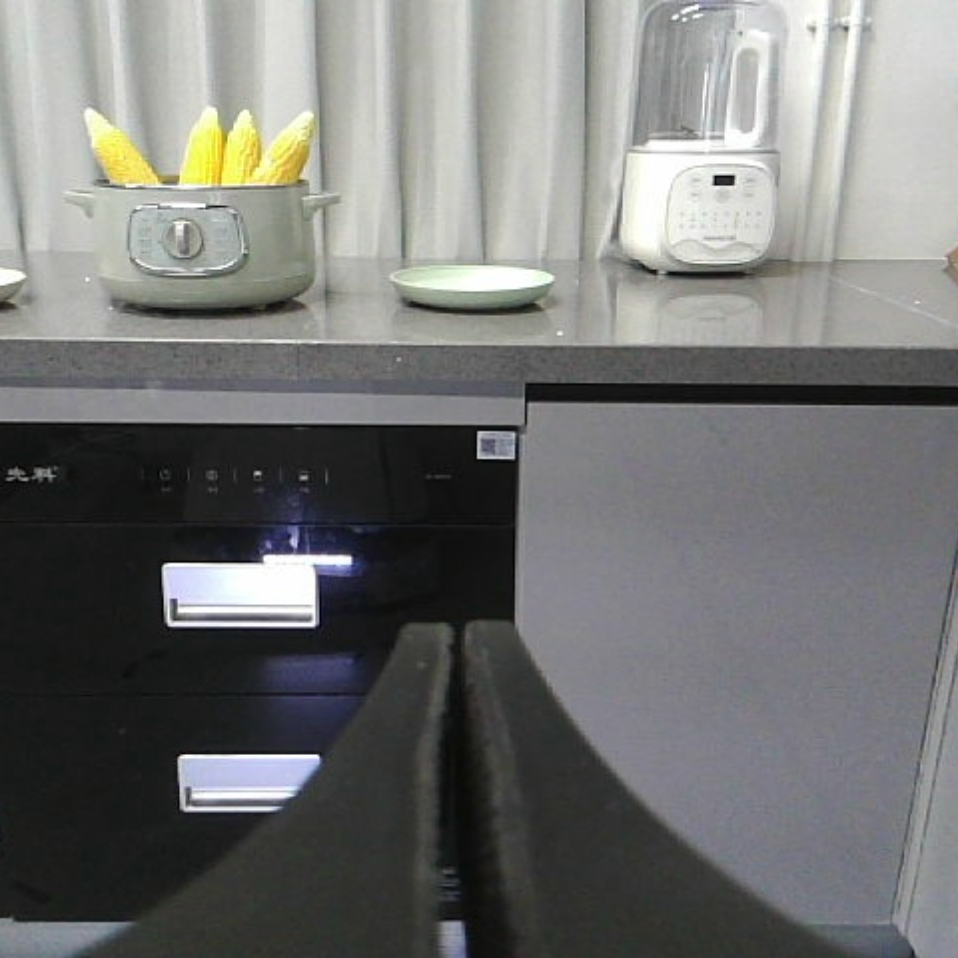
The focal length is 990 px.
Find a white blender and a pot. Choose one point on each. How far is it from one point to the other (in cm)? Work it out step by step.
White blender: at (703, 160), depth ≈ 132.7 cm
Pot: at (178, 248), depth ≈ 101.8 cm
Difference across the image ≈ 63.8 cm
Depth difference = 132.7 - 101.8 = 30.9 cm
Total distance = √(difference across the image² + depth difference²) = √(63.8² + 30.9²) = 70.9 cm
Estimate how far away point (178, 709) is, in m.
1.148
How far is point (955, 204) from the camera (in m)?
1.545
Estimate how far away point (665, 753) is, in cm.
113.0
